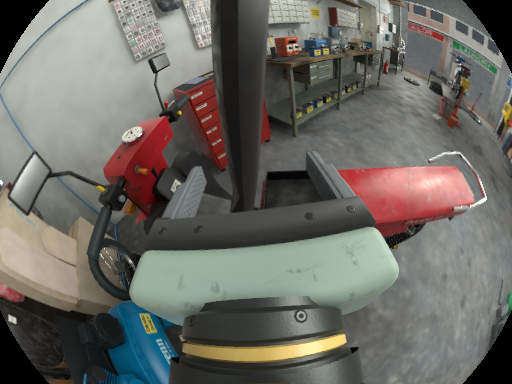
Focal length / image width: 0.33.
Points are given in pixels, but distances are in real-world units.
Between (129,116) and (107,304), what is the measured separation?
1.649 meters

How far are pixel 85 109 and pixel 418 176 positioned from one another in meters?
2.249

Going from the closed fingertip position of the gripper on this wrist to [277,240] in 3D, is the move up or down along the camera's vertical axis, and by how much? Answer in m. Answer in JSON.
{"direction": "down", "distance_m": 0.043}

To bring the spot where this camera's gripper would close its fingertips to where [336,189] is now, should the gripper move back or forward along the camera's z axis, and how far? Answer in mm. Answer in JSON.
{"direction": "back", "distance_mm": 59}

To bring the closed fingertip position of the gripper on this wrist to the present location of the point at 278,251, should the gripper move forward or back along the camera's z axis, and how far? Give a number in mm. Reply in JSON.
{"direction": "back", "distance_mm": 103}

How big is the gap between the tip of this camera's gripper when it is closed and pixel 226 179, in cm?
152.5

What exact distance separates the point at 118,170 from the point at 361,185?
0.734 metres

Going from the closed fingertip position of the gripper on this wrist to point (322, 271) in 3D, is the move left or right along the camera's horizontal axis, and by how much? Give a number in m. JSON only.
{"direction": "right", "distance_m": 0.024}

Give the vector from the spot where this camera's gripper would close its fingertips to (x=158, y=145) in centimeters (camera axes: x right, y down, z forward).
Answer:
(-29.4, -11.7, 28.3)

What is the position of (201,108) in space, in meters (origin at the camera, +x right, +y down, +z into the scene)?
(-0.418, -0.640, 1.151)

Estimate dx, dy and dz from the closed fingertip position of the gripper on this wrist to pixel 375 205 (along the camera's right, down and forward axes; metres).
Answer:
(0.383, 0.067, 0.287)

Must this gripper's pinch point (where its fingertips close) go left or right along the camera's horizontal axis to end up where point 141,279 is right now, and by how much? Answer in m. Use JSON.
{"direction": "left", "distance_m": 0.045}

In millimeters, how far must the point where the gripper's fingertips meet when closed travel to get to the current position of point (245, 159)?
123

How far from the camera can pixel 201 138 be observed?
146.7cm

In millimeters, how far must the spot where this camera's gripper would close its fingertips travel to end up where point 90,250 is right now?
376

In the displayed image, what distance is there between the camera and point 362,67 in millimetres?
3592

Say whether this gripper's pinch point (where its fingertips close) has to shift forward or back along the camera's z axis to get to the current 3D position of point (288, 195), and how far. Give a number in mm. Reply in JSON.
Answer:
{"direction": "forward", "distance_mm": 432}

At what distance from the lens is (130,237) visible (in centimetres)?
145.7

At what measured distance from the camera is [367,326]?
681 mm

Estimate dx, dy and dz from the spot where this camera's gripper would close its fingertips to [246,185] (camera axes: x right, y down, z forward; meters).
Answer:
(-0.017, 0.011, 0.178)
